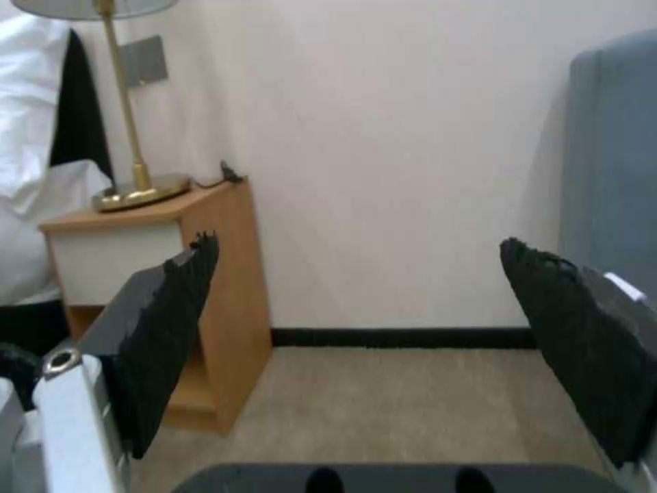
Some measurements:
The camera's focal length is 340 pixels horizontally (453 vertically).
1. Estimate how far from the lens the surface at 439,320 is. I need it in centimetres. Round it. Just the number.
98
2. Can you tell how far the surface at 597,83 is from the camera in centimetres? Round it. Just the number.
64
3. i need the depth for the surface at 86,203
I need it in centimetres. Round it. Just the number.
100
4. The surface at 443,434 or the surface at 131,74: which one is farther away from the camera?
surface at 131,74
5. Estimate, in the real 3D scene, the distance from the surface at 597,83 to the surface at 86,203. I need it in centimetres. Round it. Just the number.
131
6. Camera distance of the surface at 7,269 in centimetres? Round it. Just the number.
77
7. Find the distance between the surface at 371,294 and the camera. I need it in centimetres. Round it. Just the number.
101
